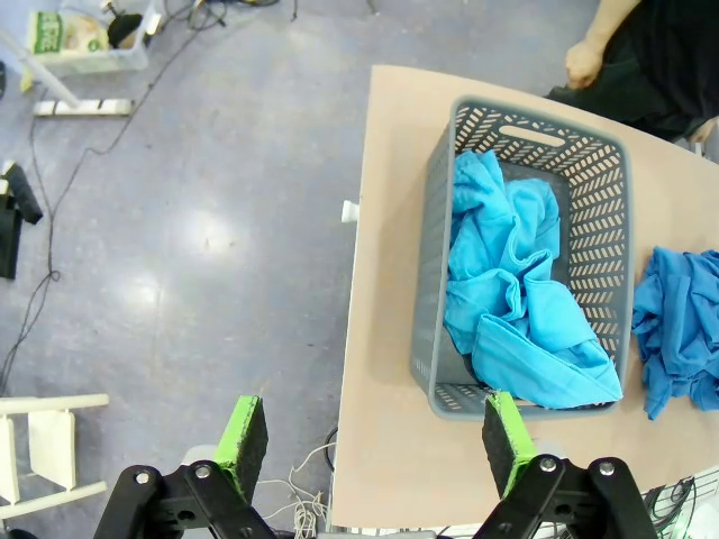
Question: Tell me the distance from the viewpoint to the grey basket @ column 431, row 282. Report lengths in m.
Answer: Somewhere near 0.386 m.

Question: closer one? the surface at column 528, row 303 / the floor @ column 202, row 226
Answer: I'd say the surface at column 528, row 303.

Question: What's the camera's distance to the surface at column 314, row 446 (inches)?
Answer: Close to 49.8 in.

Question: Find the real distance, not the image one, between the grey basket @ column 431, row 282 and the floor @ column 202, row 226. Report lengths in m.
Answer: It comes to 1.096 m.

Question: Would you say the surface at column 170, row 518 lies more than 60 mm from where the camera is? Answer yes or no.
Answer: Yes

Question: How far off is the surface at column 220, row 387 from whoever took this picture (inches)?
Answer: Its depth is about 49.4 in.

